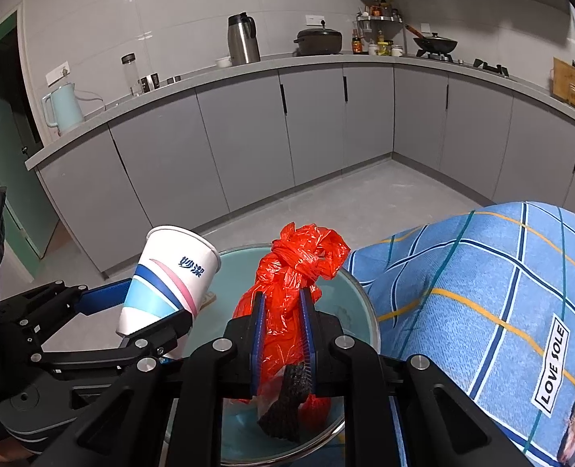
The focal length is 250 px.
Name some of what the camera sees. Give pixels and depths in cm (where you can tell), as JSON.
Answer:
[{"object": "knotted red plastic bag", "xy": [291, 293], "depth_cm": 11.9}, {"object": "dark ridged scrap", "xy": [287, 406]}, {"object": "blue checked cloth", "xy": [485, 293], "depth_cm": 15.8}]

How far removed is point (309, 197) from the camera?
4.700ft

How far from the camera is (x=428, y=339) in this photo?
0.489 feet

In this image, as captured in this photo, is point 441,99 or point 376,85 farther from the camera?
point 376,85

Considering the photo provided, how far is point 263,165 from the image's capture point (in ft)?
3.984

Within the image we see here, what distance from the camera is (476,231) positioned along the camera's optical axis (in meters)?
0.219

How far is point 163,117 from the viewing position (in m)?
0.842

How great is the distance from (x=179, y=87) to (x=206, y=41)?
0.683 m

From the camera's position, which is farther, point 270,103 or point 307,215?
point 307,215

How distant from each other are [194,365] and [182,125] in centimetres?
105.7

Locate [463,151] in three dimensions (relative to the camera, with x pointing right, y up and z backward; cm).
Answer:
(102.3, 47.2, -111.6)

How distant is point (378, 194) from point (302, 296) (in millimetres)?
1386

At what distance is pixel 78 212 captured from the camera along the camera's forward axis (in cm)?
82.6

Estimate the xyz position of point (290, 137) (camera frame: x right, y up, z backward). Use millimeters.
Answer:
(16, 487, -1202)

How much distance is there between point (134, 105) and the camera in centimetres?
74.2

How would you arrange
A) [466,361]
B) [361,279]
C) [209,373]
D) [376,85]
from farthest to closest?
[376,85] > [361,279] > [466,361] > [209,373]

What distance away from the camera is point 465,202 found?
1.206 metres

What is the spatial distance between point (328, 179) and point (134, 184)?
1095 mm
